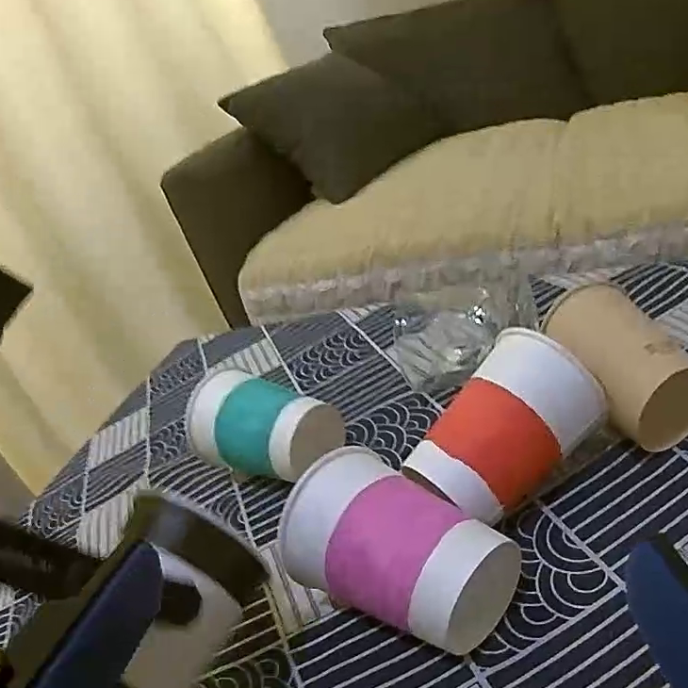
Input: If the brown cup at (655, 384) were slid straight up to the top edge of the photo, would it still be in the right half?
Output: yes
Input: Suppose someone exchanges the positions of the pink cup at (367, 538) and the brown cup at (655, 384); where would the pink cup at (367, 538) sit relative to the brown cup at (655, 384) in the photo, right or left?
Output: right
